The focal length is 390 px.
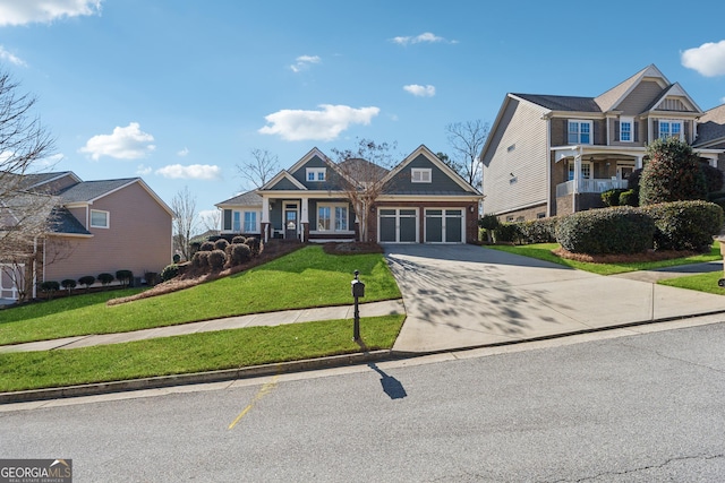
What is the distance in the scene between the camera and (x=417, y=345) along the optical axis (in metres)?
6.68

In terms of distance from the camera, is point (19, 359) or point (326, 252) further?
point (326, 252)

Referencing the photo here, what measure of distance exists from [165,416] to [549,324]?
6.55 metres

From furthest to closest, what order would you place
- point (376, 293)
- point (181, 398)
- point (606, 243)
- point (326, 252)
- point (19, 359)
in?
point (326, 252) > point (606, 243) > point (376, 293) > point (19, 359) > point (181, 398)

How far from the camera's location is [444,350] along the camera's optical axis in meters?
6.46

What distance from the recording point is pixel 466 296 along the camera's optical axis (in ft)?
32.3

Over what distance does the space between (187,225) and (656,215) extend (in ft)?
137

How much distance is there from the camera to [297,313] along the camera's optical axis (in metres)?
9.48

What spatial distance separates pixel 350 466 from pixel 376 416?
975 mm

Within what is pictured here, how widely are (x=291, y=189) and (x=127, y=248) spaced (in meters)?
11.5

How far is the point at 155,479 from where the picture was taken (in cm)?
341

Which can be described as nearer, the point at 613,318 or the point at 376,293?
the point at 613,318

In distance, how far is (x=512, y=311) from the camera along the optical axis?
27.3 feet

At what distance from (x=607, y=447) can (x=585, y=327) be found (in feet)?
13.7

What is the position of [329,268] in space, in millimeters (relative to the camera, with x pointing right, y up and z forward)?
(-1243, -1011, 14383)

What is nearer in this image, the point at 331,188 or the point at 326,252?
the point at 326,252

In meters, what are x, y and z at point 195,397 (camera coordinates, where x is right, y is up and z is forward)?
(-2.35, -2.20, 5.45)

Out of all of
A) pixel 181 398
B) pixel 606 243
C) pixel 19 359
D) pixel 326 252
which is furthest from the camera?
pixel 326 252

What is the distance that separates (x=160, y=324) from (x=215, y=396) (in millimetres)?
5616

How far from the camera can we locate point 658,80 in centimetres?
2497

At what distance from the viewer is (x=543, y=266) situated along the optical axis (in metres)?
13.1

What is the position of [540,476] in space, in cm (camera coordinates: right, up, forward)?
(138, -182, 299)

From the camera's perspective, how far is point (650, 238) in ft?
41.9
